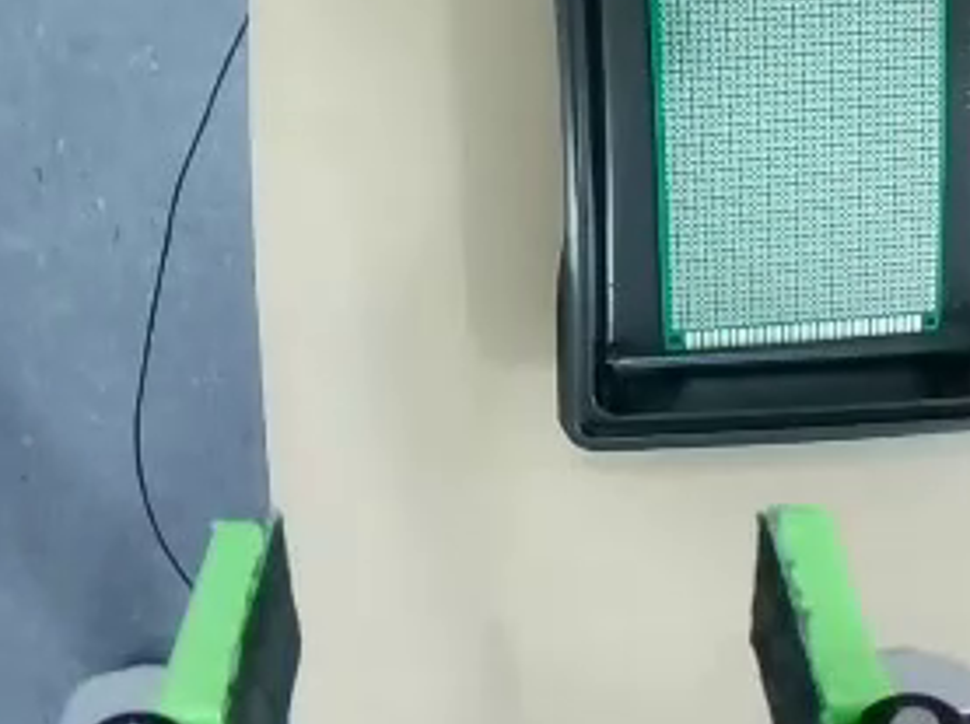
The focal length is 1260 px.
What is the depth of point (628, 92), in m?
0.327
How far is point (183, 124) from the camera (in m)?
1.247
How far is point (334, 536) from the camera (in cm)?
37.0
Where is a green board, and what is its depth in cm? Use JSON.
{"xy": [793, 26], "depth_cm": 32.3}
